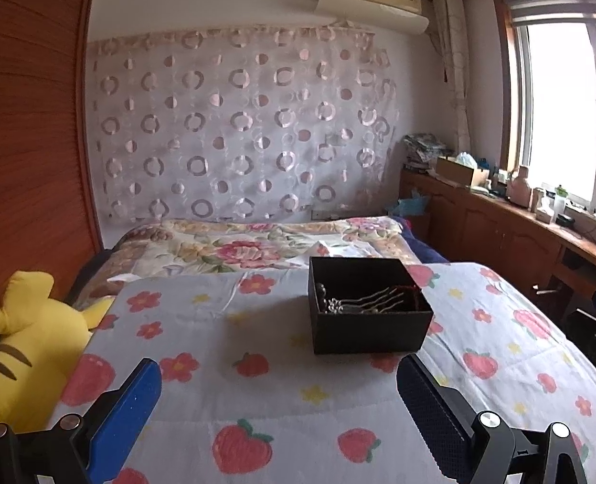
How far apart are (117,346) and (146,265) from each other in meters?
0.765

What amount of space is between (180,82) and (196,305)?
194.8cm

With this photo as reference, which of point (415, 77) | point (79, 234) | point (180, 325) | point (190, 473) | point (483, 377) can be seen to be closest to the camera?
point (190, 473)

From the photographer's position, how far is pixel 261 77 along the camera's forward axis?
184.7cm

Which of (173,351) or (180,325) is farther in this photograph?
(180,325)

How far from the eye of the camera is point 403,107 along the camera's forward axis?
2.114 m

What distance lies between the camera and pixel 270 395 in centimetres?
24.5

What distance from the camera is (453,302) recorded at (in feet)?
1.309

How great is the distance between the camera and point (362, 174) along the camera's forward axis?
222.8cm

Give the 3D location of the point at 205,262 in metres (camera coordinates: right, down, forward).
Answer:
(-0.353, 0.073, 1.079)

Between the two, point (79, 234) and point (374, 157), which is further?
point (374, 157)

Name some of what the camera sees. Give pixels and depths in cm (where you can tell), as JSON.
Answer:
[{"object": "plush", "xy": [23, 348]}, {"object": "bed", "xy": [280, 429], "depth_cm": 21.0}, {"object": "floral sheet", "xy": [232, 429], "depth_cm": 20.6}, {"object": "box", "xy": [369, 308]}, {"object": "counter", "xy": [519, 224], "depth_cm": 120.5}]

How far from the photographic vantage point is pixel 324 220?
7.622ft

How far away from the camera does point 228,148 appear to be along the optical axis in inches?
78.15

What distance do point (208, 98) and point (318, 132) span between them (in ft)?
2.730

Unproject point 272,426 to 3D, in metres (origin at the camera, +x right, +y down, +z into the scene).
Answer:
(-0.020, 0.155, 0.211)

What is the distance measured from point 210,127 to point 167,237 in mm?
1058

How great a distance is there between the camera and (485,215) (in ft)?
4.759
